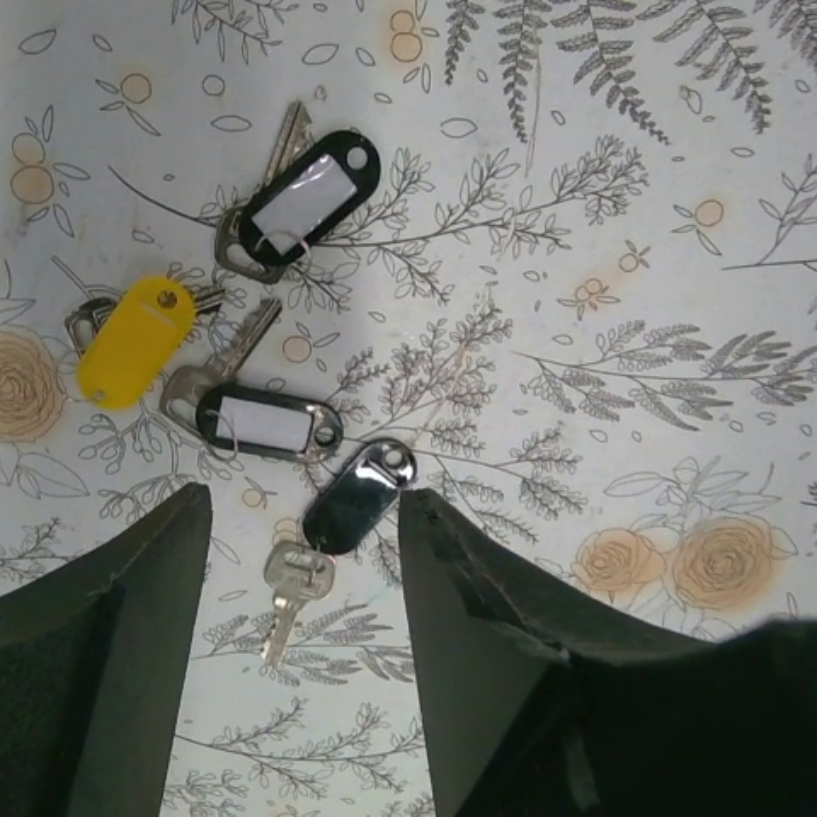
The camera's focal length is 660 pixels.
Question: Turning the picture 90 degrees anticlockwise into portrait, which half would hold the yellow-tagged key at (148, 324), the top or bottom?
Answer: Bottom

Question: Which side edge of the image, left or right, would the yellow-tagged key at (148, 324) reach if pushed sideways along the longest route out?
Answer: Right

